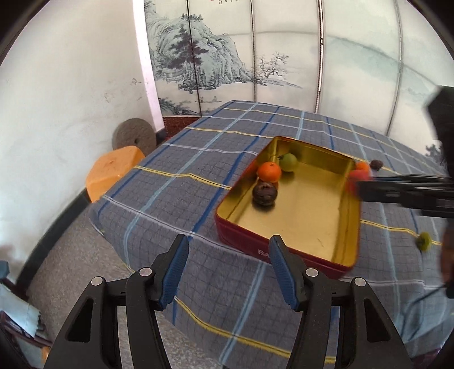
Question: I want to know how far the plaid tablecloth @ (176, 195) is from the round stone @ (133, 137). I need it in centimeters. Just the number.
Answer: 143.1

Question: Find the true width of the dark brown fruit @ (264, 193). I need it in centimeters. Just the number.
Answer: 3.8

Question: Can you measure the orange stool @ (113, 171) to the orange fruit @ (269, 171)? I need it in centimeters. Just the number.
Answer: 70.9

